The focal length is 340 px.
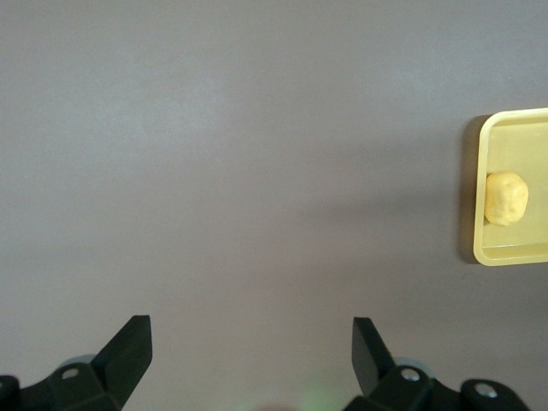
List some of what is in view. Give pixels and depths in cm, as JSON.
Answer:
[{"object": "tray", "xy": [519, 136], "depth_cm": 56.7}, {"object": "potato", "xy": [506, 197], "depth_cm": 55.0}]

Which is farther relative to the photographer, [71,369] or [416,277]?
[416,277]

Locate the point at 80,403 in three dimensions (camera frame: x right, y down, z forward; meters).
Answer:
(-0.050, 0.051, 0.087)

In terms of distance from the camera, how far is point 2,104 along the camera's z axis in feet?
1.810

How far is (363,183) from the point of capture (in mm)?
577

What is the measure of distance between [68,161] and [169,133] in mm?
178

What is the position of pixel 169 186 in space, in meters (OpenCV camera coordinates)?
(-0.177, -0.033, 0.577)

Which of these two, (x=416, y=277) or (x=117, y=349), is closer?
(x=117, y=349)

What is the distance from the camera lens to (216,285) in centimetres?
61.2

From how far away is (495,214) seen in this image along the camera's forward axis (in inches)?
22.23

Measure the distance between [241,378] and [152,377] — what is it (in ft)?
0.566

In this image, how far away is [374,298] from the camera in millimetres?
616

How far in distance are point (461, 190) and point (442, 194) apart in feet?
0.108

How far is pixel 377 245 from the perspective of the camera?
1.961ft

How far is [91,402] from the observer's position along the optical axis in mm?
87

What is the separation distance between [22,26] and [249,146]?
0.393 metres

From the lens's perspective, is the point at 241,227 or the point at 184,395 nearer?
the point at 241,227

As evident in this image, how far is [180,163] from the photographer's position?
57.0 cm
